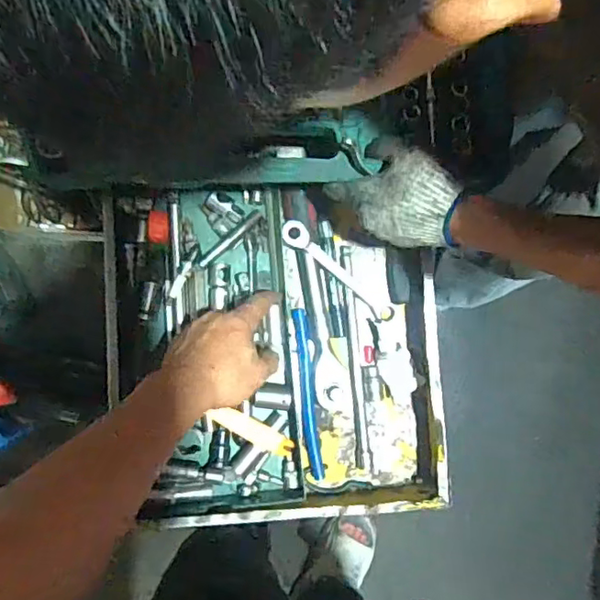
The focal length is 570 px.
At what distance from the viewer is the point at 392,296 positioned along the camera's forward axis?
0.663 m

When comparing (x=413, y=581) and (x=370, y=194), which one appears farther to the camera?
(x=413, y=581)

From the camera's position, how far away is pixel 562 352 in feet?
4.713

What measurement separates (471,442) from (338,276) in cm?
100.6

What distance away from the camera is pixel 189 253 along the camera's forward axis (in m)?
0.632

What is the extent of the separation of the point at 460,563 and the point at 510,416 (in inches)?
16.19

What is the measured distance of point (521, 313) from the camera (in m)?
1.406

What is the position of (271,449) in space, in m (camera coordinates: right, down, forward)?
(-0.032, 0.163, 0.628)

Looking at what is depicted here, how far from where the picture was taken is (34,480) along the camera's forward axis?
0.362 metres

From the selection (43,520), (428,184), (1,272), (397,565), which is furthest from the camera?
(397,565)

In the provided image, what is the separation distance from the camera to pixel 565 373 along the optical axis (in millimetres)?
1447

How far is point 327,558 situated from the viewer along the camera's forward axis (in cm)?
130.9

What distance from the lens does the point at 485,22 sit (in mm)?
141

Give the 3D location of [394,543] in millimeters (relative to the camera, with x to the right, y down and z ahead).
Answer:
(226, 580, 1363)

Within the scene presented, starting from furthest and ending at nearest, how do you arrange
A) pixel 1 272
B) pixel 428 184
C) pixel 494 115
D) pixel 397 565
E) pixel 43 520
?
pixel 397 565 → pixel 1 272 → pixel 494 115 → pixel 428 184 → pixel 43 520

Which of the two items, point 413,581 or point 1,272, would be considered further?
point 413,581

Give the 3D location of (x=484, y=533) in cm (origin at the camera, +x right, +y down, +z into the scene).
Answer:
(48.6, 61.4, 150.7)

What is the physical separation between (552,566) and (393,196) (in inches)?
54.63

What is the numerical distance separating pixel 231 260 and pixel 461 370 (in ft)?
3.111

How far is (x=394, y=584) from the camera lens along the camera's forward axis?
4.393 ft

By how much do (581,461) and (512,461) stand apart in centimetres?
17.0

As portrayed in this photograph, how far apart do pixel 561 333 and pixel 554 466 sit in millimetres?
354

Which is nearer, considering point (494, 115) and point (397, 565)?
point (494, 115)
